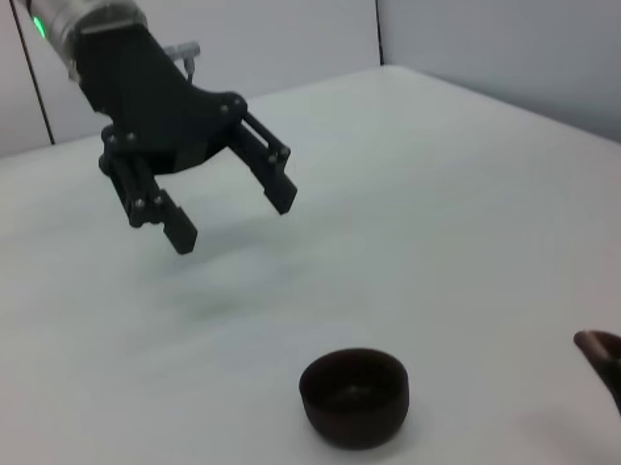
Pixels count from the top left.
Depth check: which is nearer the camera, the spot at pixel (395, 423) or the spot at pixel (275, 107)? The spot at pixel (395, 423)
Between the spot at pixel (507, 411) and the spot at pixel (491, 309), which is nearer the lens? The spot at pixel (507, 411)
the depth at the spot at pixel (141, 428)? 40.2 centimetres
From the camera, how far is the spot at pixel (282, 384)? 42.2 centimetres
